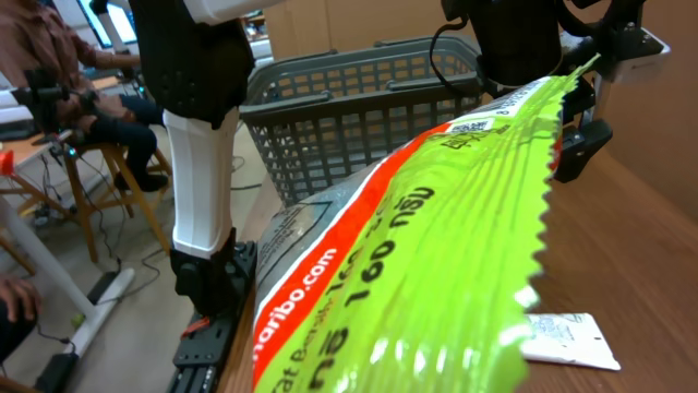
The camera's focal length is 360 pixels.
The spot at (674, 238) sits 0.574 m from the camera.
From the camera's viewpoint, the farther of the spot at (551, 281) and the spot at (574, 358) is the spot at (551, 281).
Relative to the camera, the spot at (405, 70) sits at a depth of 0.806 m.
Measured from the camera, the spot at (518, 60) is 0.265 m away.
The distance from the camera to the spot at (74, 277) is 2.299 m.
From the lens, the spot at (649, 155) is about 0.723 m away.
